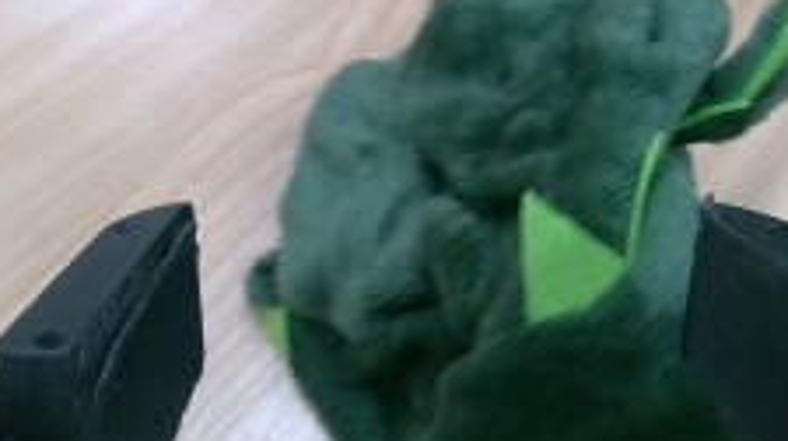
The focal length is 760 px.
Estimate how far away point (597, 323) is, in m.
0.113
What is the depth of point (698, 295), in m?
0.095
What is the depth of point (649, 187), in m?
0.118
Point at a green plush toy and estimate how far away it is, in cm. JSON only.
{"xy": [471, 288], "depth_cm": 14.5}
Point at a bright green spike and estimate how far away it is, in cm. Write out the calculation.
Location: (572, 264)
Endpoints: (522, 257), (619, 252)
Span in pixels = sqrt((619 - 522)^2 + (257 - 252)^2) = 97 px
True span: about 1.5 cm
Distance from the camera = focal length * true span / span in pixels = 760 * 1.5 / 97 = 11.8 cm
